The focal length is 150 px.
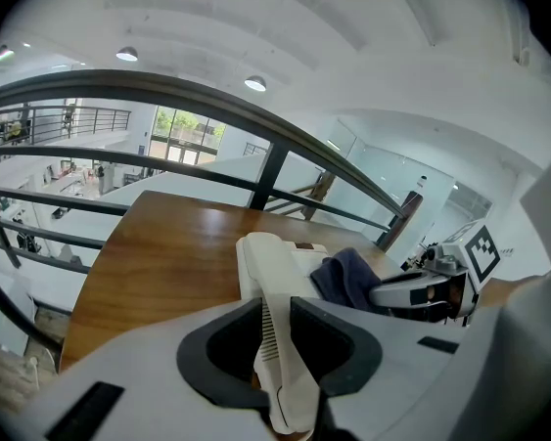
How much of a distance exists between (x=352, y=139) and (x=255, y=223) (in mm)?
5670

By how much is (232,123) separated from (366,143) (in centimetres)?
598.3

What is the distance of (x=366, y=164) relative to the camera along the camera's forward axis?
15.425 feet

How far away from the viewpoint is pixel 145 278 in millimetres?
156

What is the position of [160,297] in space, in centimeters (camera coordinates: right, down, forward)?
(-14.9, 9.7, 14.7)

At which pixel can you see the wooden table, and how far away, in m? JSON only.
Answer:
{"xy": [162, 262], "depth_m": 0.189}

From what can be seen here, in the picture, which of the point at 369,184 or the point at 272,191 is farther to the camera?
the point at 369,184

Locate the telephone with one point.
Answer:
(291, 258)

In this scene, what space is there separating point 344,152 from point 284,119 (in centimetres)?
531.2

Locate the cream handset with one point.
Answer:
[277, 364]

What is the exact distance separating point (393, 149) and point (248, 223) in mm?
5670

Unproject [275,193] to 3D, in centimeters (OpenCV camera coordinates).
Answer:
(0.0, -10.6, 57.0)

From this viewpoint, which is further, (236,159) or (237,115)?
(236,159)

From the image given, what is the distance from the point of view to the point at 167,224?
0.838 ft

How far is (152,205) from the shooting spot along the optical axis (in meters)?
0.276

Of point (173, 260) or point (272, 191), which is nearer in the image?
point (173, 260)

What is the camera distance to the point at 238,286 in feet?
0.708

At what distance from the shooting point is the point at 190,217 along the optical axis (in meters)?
0.303

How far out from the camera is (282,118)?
1.306 feet

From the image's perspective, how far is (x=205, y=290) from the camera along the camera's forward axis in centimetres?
18.6
